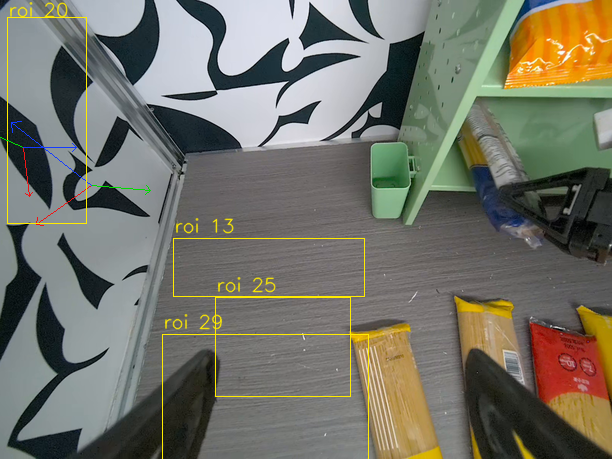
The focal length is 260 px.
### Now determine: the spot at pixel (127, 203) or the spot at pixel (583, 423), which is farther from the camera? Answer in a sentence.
Of the spot at pixel (127, 203) and the spot at pixel (583, 423), the more remote from the camera is the spot at pixel (127, 203).

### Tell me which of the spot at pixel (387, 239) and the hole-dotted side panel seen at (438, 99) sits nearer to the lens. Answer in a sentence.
Out of the spot at pixel (387, 239) and the hole-dotted side panel seen at (438, 99), closest to the camera is the hole-dotted side panel seen at (438, 99).

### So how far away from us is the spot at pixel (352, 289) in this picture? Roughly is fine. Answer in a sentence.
The spot at pixel (352, 289) has a depth from the camera of 430mm.

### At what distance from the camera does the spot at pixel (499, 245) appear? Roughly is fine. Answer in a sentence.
The range from the camera to the spot at pixel (499, 245) is 422mm.

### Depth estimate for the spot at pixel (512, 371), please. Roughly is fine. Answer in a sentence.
The camera sees the spot at pixel (512, 371) at a depth of 326mm.

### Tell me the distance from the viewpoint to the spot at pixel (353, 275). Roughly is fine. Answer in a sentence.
From the viewpoint of this photo, the spot at pixel (353, 275) is 440mm away.

